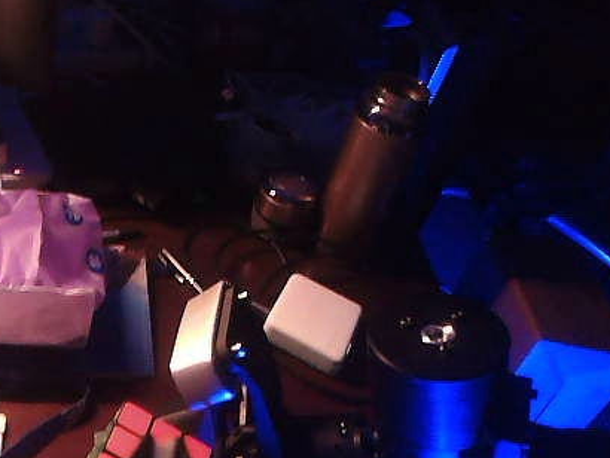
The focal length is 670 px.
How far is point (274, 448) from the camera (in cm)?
33.0
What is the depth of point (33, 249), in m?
0.548
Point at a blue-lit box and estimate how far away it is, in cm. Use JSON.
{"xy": [570, 345], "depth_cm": 68.7}
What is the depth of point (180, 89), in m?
0.952
